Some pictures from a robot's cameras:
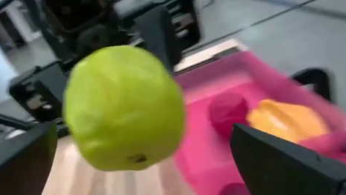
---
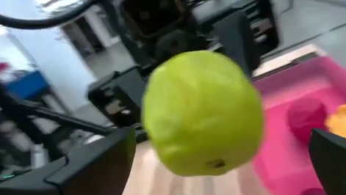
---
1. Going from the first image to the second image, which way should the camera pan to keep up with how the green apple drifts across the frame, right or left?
Right.
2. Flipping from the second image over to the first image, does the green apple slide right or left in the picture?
Left.
